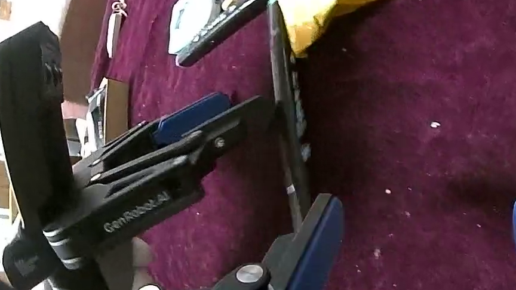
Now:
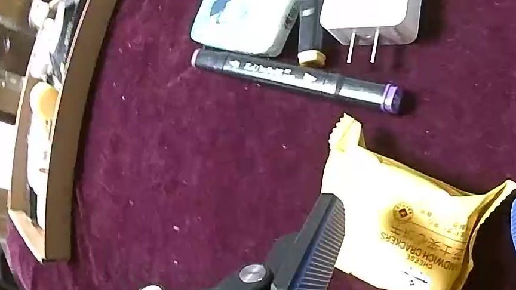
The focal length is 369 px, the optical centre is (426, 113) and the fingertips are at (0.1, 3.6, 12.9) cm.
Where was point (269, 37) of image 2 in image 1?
[206, 11]
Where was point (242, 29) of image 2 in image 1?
[193, 19]
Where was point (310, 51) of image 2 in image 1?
out of view
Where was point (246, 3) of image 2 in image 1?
[191, 6]
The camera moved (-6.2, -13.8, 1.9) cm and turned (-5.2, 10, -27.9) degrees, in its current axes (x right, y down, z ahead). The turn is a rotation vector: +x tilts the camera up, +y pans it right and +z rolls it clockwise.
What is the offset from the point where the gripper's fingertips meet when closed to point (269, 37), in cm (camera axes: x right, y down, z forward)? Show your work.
Match in image 1: (206, 11)
Lens distortion: too large to triangulate
Depth by eye ≈ 18.3 cm
Right of the camera ≈ -8.5 cm
Down from the camera ≈ -4.1 cm
From the fingertips = (right, down, depth) - fingertips = (-8.5, -4.1, 18.3) - (0.1, 3.6, 12.9) = (-8.6, -7.7, 5.4) cm
Between the fingers? no
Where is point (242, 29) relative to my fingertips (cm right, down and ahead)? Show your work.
Match in image 1: (193, 19)
Lens distortion: too large to triangulate
Depth by eye ≈ 18.9 cm
Right of the camera ≈ -10.6 cm
Down from the camera ≈ -4.8 cm
From the fingertips = (right, down, depth) - fingertips = (-10.6, -4.8, 18.9) - (0.1, 3.6, 12.9) = (-10.7, -8.4, 6.0) cm
Between the fingers? no
